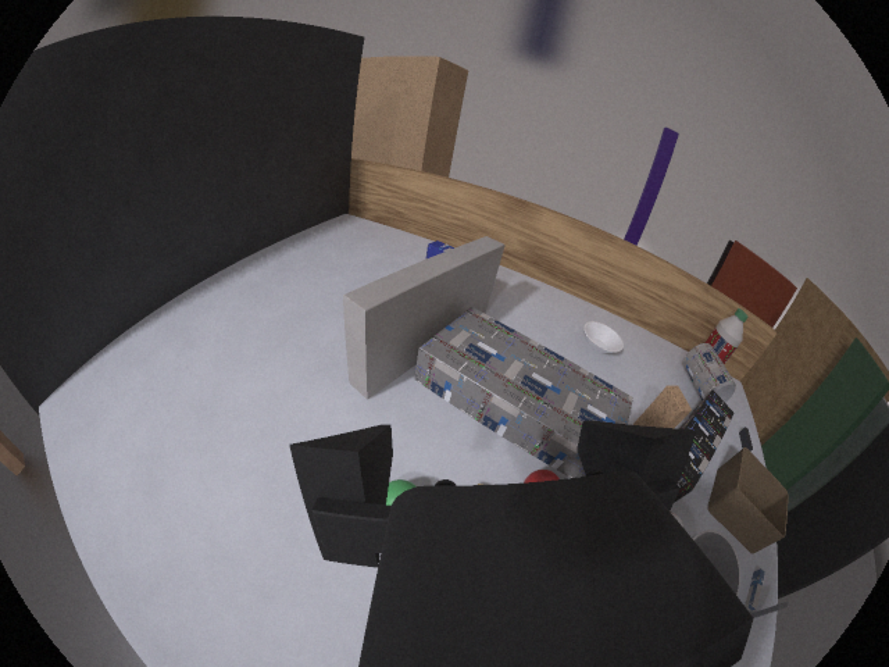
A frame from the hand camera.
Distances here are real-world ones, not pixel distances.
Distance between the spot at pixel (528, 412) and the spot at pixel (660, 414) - 19.7 cm
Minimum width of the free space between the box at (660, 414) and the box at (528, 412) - 4.0 cm
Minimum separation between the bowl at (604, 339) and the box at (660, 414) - 12.7 cm
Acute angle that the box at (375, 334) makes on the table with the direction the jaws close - 51 degrees
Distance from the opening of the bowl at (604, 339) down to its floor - 2.2 cm
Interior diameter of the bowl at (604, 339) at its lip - 7.4 cm
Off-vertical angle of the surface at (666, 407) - 0 degrees
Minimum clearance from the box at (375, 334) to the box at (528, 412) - 0.9 cm
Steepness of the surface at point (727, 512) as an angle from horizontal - 90 degrees
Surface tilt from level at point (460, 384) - 89 degrees
